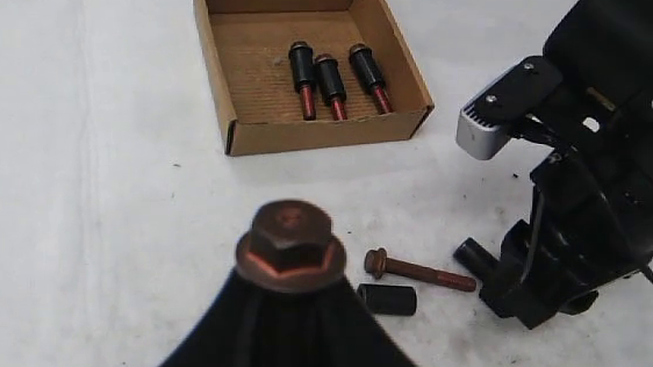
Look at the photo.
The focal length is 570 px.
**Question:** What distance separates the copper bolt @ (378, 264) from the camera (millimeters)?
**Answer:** About 364 mm.

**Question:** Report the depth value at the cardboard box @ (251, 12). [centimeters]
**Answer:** It's 50.2 cm away.

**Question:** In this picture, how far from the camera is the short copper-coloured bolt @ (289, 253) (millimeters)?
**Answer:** 98 mm from the camera.

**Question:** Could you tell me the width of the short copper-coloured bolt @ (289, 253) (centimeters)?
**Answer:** Probably around 1.9 cm.

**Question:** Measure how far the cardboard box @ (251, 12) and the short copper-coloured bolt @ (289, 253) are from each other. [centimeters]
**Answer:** 42.8 cm

